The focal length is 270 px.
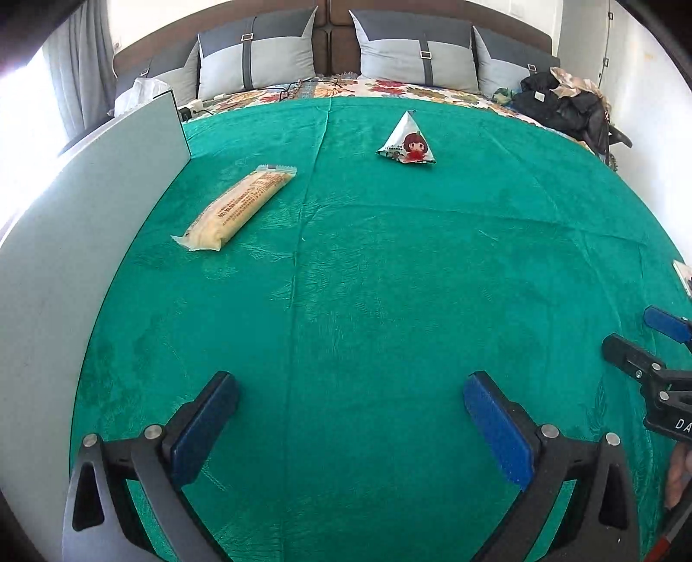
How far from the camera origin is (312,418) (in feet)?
0.329

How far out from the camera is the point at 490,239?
6.32 inches

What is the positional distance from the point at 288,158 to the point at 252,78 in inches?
39.77

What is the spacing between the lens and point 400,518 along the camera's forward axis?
7.5 cm

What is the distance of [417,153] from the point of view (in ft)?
0.682

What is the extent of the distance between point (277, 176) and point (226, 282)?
95 millimetres

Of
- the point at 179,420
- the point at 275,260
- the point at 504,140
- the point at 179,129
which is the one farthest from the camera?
the point at 504,140

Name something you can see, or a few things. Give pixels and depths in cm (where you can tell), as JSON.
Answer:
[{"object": "grey board", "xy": [87, 225]}, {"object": "triangle packet", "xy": [409, 143], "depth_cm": 20.4}, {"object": "long yellow bar", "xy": [235, 210], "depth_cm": 15.7}]

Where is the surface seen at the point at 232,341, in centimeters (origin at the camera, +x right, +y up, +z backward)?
(-5.7, -2.2, -12.0)

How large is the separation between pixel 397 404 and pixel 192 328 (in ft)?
0.359

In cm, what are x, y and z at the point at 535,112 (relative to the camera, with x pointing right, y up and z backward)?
(76.0, 75.2, -68.4)

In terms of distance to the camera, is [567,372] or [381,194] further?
[381,194]

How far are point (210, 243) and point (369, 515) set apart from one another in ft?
0.539

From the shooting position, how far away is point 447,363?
0.371 ft

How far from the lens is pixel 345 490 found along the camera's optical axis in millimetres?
83

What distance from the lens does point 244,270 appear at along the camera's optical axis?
5.74 inches

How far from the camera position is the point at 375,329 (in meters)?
0.124

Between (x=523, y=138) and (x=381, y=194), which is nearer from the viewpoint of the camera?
(x=381, y=194)
